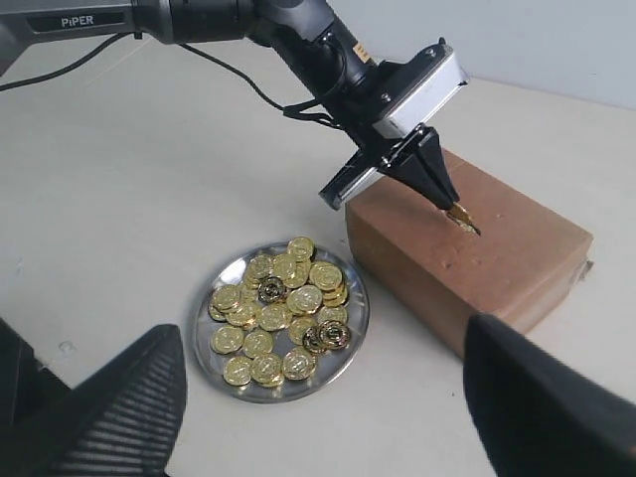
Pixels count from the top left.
Estimate how far the plate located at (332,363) sits to the left or right of the gripper tips. Measure in centimeters.
Right 1.9 cm.
Estimate how far the gold coin located at (237,375) sits to the left or right of the gripper tips.
(A) right 8.2 cm (B) left 8.2 cm
(B) left 8.2 cm
What's the range from the camera to the gold coin located at (237,375)?
(A) 102.5 cm (B) 52.2 cm
(B) 52.2 cm
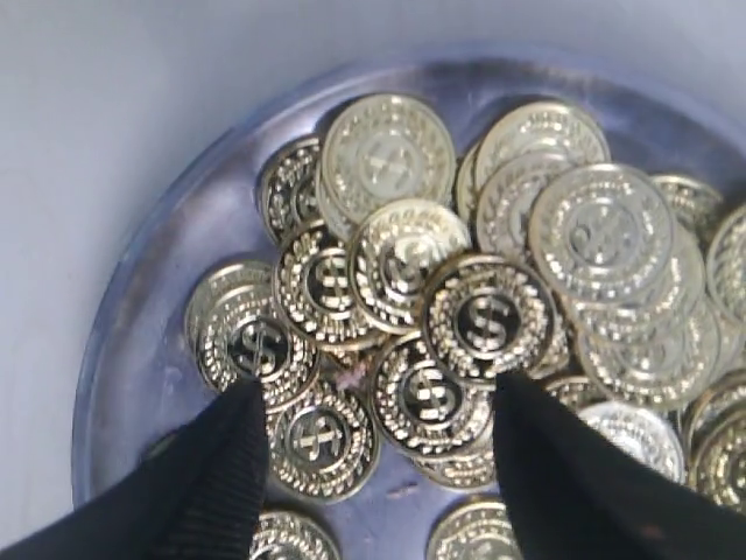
Estimate how far the plate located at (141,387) sits to the left or right of the gripper tips.
(A) right 6.3 cm (B) left 6.3 cm
(B) left 6.3 cm
Estimate how far the gold coin located at (413,233) sits to the left or right of the gripper tips. Measure in centimeters.
Right 1.0 cm.
What's the range from the camera to the gold coin located at (413,233)?
(A) 14.8 cm (B) 9.1 cm
(A) 14.8 cm
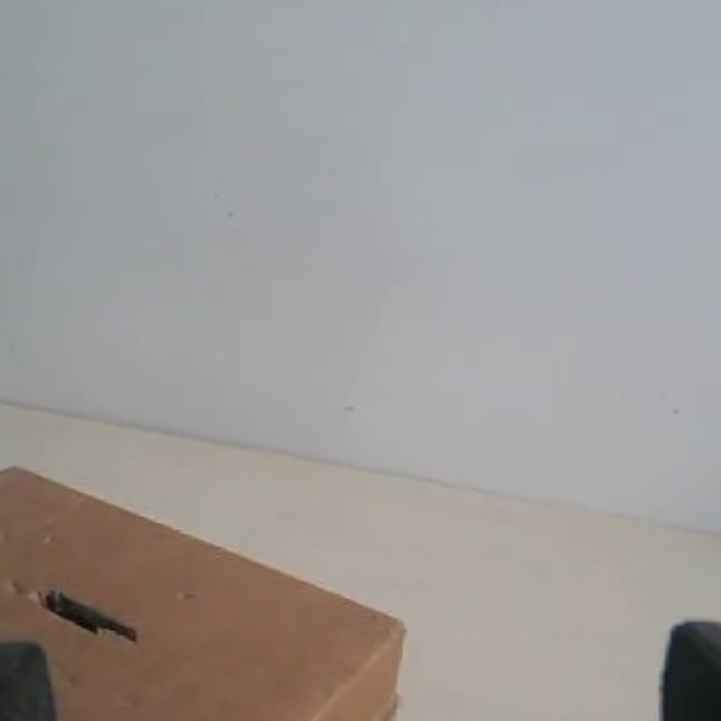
Estimate how far the box located at (227,691) sits to the left or right of the gripper tips.
(A) left 3.6 cm (B) right 3.6 cm
(A) left 3.6 cm
What's the range from the camera to the box located at (227,691)?
(A) 33.7 cm (B) 19.8 cm
(A) 33.7 cm
